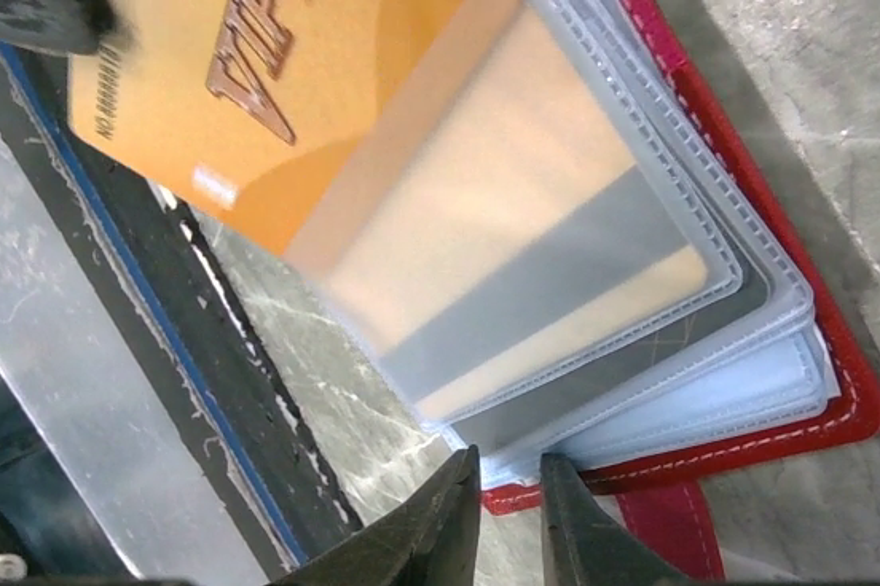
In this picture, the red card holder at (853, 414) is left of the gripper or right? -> Right.
